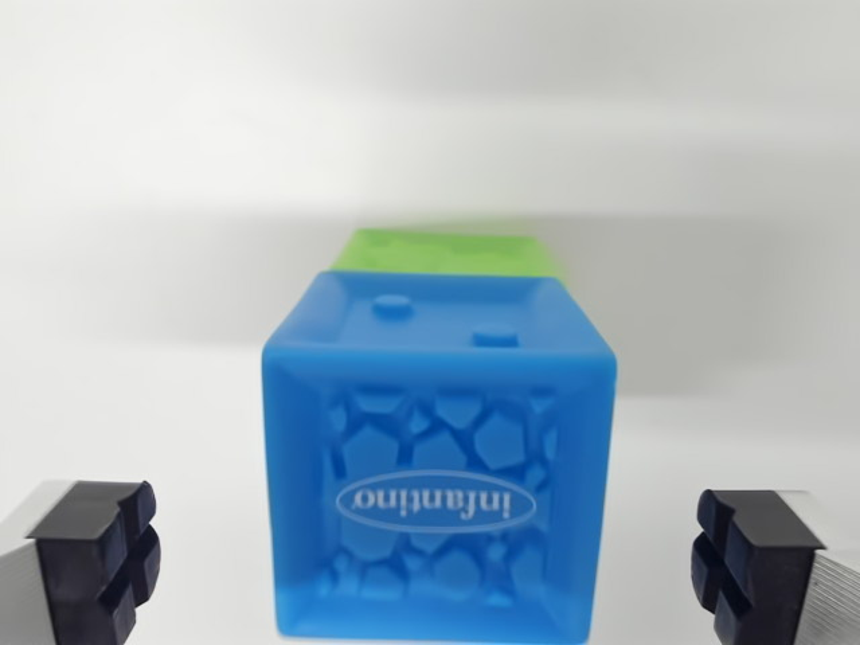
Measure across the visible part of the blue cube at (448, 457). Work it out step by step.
True size ≈ 5.3 cm
Opposite edges: (267, 452), (606, 462)
Size in the image = √((606 - 267)² + (462 - 452)²) = 339 px
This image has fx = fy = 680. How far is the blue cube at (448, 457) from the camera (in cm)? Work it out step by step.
Depth = focal length × true size / size in the image = 680 × 5.3 / 339 = 10.6 cm
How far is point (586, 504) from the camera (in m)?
0.110
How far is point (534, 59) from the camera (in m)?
0.186
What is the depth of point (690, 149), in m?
0.192
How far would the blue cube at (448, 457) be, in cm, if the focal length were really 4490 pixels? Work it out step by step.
Depth = focal length × true size / size in the image = 4490 × 5.3 / 339 = 70.2 cm
